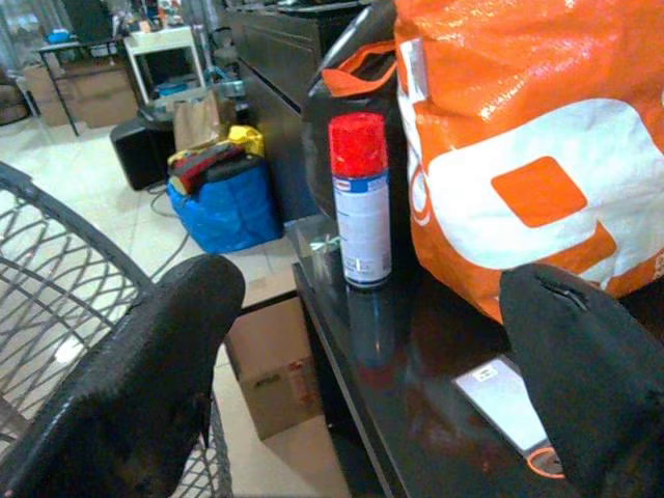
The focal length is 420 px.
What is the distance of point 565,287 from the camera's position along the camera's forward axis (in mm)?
79

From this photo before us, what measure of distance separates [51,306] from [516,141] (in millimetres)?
332

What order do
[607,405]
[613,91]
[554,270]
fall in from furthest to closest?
[613,91] → [554,270] → [607,405]

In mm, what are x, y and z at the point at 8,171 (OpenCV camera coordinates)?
(-141, -35, 181)

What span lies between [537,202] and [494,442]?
0.203 meters

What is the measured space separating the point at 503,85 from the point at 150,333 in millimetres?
325

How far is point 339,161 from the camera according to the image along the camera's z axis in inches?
17.22

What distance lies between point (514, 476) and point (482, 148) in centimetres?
25.9

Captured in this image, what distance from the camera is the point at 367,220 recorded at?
47.2cm

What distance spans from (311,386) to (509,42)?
0.837 metres

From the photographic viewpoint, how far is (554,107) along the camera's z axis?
313 millimetres

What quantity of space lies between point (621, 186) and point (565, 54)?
124 mm

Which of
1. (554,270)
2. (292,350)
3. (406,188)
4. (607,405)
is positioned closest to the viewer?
(607,405)

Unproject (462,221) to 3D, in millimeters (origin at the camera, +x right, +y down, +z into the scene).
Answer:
(115, -28, 380)

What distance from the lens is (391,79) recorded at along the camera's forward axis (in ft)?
1.517

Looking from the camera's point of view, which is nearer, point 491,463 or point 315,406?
point 491,463

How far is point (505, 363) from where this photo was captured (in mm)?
400

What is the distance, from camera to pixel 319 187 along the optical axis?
0.601m

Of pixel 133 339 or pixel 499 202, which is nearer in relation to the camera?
pixel 133 339

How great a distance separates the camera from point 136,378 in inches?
2.43

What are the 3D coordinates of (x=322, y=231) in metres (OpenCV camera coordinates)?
(-0.020, -0.032, 0.657)

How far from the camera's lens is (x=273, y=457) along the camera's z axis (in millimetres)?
915

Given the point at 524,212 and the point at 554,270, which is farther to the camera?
the point at 524,212
